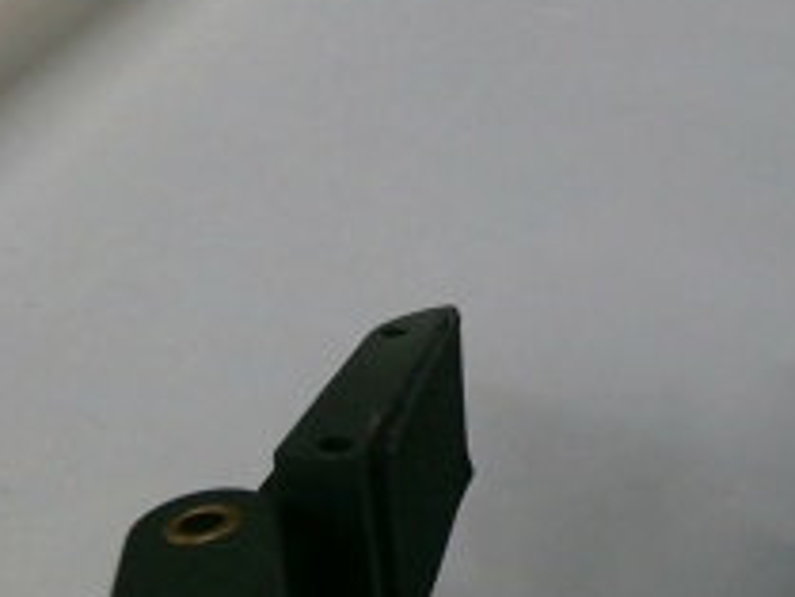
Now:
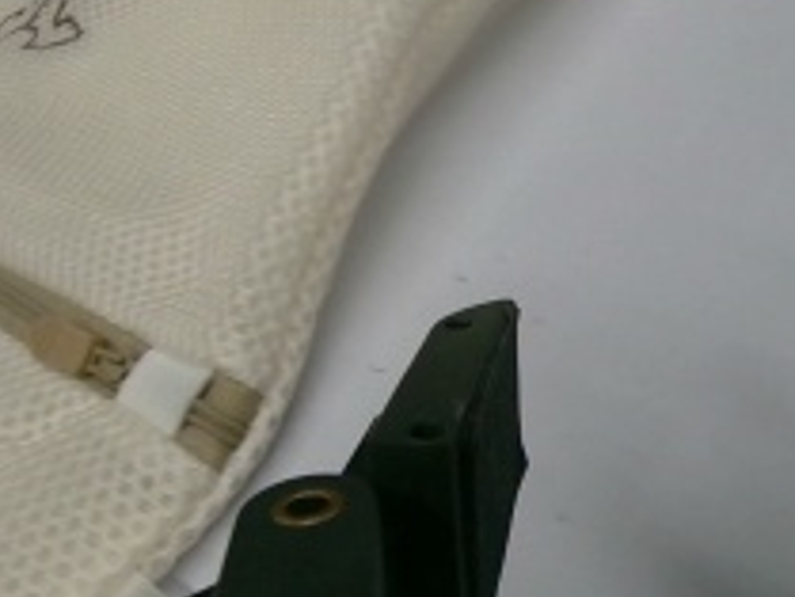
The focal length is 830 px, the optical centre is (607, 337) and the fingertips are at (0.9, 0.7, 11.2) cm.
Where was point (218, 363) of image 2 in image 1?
out of view
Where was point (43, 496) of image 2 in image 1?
out of view
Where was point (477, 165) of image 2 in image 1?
[3, 160]
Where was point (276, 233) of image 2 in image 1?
out of view
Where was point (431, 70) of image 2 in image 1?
out of view
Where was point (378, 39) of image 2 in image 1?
out of view
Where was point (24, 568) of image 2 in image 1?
out of view
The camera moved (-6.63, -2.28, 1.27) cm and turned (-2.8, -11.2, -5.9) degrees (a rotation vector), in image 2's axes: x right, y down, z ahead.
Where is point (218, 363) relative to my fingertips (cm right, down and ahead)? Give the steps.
In image 1: out of view, so can't triangulate
Depth ≈ 17.7 cm
Right of the camera = (x - centre x) × depth / focal length = (218 - 607) × 17.7 / 830 = -8.3 cm
Down from the camera = (y - centre y) × depth / focal length = (363 - 337) × 17.7 / 830 = 0.6 cm
Offset = (right, down, depth) - fingertips = (-8.3, 0.6, 17.7) - (0.9, 0.7, 11.2) = (-9.2, -0.1, 6.5) cm
Between the fingers? no
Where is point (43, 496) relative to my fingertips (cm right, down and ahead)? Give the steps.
In image 1: out of view, so can't triangulate
Depth ≈ 16.5 cm
Right of the camera = (x - centre x) × depth / focal length = (43 - 607) × 16.5 / 830 = -11.2 cm
Down from the camera = (y - centre y) × depth / focal length = (496 - 337) × 16.5 / 830 = 3.2 cm
Offset = (right, down, depth) - fingertips = (-11.2, 3.2, 16.5) - (0.9, 0.7, 11.2) = (-12.1, 2.5, 5.3) cm
Between the fingers? no
